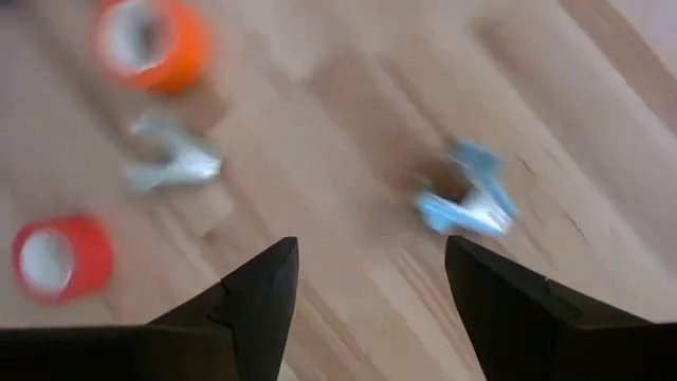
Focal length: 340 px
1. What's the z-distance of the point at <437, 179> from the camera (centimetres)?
Looks like 20.8 centimetres.
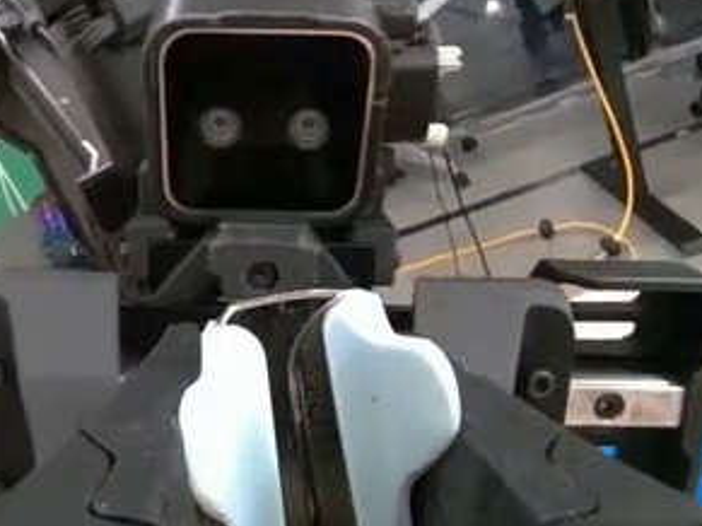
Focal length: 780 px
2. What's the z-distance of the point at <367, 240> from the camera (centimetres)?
Looks like 16.8 centimetres.
